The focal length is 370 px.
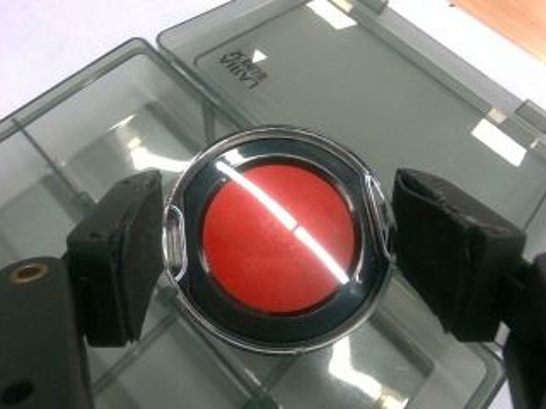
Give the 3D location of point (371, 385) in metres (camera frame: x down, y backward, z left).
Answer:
(0.075, -0.154, -0.040)

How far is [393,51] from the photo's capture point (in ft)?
0.744

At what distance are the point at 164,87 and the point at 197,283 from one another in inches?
5.84

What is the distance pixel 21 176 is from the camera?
17.3 cm

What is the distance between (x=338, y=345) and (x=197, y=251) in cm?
9.7

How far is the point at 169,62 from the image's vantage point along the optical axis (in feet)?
0.686

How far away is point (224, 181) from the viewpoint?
0.092 meters

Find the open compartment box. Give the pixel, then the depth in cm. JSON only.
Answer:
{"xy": [58, 171], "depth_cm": 17.6}

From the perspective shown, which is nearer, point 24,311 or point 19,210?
point 24,311

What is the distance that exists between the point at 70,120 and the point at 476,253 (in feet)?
0.635

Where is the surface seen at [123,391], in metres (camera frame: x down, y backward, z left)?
(0.075, -0.143, 0.060)

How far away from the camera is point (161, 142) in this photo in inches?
7.42

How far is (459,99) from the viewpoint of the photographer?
0.216 meters

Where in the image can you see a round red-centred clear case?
[277,236]

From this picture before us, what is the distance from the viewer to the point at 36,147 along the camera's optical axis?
0.180m

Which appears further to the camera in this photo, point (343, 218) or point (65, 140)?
point (65, 140)

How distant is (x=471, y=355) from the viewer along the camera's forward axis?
16.4 centimetres

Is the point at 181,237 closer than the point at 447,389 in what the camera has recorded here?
Yes

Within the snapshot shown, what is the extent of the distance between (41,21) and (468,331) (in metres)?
0.263
